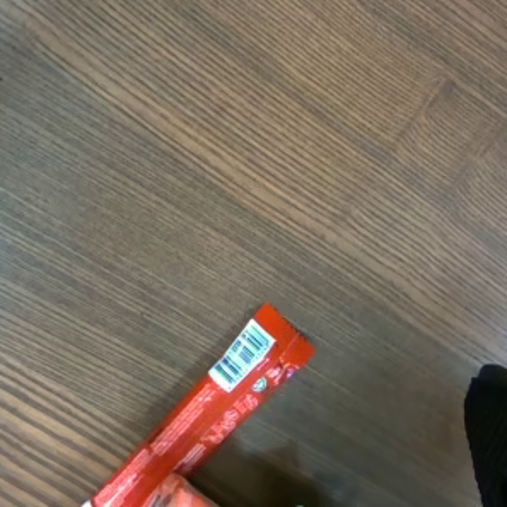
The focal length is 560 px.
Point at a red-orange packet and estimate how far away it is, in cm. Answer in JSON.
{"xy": [270, 350], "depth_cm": 25.8}
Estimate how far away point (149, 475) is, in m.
0.260
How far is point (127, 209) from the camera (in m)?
0.247
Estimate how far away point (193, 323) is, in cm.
25.8
